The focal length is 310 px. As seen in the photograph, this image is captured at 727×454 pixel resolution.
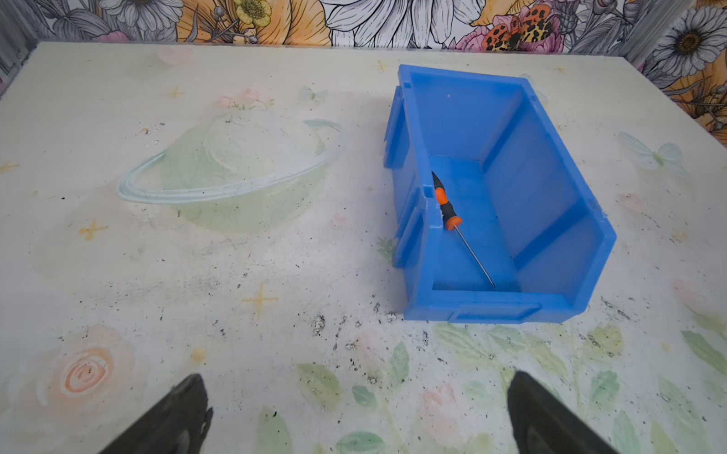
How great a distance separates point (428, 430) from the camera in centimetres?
25.8

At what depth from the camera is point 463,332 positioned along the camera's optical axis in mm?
306

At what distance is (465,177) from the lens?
418mm

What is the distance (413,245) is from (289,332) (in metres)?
0.136

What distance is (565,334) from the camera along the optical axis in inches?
12.56

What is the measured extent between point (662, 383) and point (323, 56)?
60.3 cm

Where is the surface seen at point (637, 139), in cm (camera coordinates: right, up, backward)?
(46.9, 14.0, -52.6)

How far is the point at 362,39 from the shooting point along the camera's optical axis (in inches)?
23.21

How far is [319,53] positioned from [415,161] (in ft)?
1.263

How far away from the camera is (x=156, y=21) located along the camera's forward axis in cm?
50.5

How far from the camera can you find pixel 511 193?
0.362m

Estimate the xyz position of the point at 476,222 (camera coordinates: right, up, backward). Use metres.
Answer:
(0.139, 0.006, -0.379)

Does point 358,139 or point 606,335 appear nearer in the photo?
point 606,335

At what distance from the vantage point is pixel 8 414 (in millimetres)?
227

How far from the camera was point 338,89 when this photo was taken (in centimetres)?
49.0

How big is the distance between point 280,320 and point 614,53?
0.929m

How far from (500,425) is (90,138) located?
0.534m

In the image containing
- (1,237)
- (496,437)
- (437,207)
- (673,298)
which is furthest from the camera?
(673,298)

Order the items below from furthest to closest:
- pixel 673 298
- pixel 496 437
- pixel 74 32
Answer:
pixel 74 32
pixel 673 298
pixel 496 437

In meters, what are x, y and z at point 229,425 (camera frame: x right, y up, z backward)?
(-0.104, -0.144, -0.242)

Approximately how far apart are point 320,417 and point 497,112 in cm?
36.5

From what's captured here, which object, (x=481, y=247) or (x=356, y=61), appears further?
(x=356, y=61)

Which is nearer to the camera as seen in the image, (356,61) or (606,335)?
(606,335)
